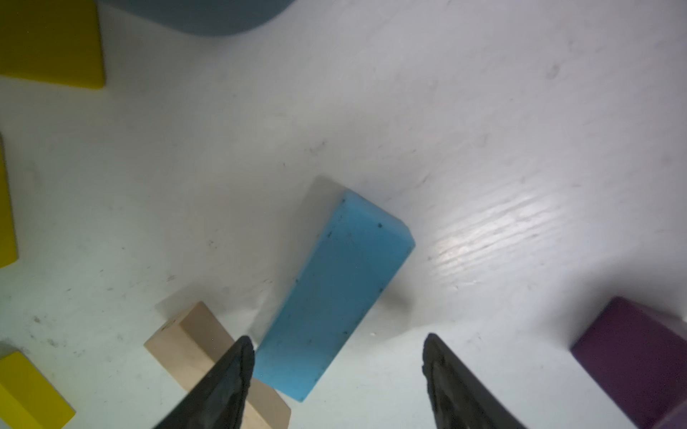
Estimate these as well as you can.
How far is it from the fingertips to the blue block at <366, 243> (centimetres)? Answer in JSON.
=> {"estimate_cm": 4.4}
